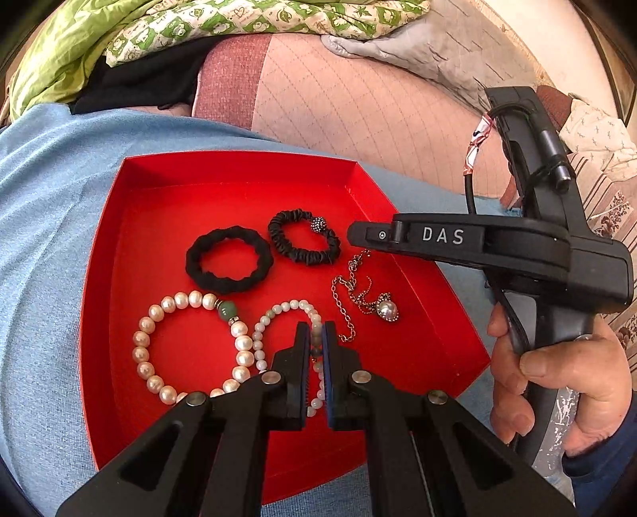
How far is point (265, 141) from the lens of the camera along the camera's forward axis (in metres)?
0.31

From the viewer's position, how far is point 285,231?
0.635 feet

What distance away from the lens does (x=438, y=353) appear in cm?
16.7

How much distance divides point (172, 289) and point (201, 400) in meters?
0.09

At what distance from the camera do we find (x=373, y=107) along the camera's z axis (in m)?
0.33

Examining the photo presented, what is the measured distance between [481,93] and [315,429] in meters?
0.60

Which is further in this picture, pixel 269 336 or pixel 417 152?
pixel 417 152

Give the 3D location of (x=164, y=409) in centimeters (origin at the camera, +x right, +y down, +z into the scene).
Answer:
(-7.6, 7.2, 8.9)

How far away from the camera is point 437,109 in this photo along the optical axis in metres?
0.35

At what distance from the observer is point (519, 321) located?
0.287 ft

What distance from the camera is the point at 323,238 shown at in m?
0.20

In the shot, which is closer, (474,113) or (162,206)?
(162,206)

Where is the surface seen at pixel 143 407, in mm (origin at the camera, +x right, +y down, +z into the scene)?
(-88, 71, 85)

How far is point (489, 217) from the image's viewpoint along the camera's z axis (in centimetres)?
7.3

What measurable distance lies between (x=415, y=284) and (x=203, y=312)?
16.6 cm

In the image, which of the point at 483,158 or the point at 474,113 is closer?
the point at 474,113

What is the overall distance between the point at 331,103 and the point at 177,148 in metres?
0.23

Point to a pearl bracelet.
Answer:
[279, 314]

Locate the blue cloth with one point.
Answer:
(40, 239)
